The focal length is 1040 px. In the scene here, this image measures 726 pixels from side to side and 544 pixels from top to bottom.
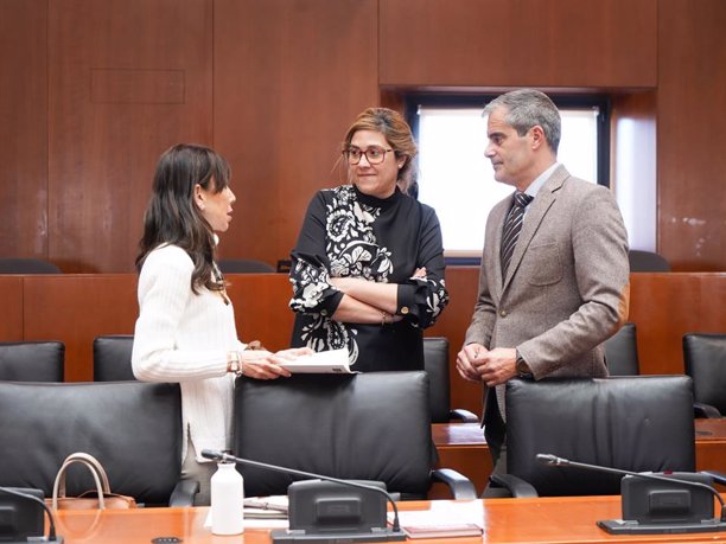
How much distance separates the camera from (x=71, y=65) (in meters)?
7.43

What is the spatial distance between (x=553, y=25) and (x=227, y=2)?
2353mm

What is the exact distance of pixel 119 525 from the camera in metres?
2.19

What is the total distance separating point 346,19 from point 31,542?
599 centimetres

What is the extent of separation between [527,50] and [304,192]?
191cm

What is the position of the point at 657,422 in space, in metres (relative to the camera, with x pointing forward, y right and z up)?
(2.89, 0.82, -0.42)

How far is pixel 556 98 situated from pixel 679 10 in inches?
42.5

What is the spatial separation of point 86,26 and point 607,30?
3.75 m

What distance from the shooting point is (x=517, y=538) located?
80.9 inches

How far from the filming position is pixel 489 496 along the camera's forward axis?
112 inches

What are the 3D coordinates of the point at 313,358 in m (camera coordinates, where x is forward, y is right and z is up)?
(2.72, -0.13, -0.23)

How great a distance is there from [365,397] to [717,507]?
958 mm

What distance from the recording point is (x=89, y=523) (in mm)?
2227

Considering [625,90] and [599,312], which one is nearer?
[599,312]

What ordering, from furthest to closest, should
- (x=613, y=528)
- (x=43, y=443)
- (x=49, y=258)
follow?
1. (x=49, y=258)
2. (x=43, y=443)
3. (x=613, y=528)

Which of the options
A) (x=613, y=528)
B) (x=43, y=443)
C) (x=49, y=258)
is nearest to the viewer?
(x=613, y=528)

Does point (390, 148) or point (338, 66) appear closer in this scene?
point (390, 148)

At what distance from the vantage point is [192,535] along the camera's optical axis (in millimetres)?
2100

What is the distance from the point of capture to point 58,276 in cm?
497

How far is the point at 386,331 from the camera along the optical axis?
3203 mm

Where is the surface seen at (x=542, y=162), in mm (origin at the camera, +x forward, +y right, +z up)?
(3075, 530, 322)

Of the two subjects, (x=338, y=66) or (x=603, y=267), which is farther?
(x=338, y=66)

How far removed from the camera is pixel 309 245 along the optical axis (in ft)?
10.5
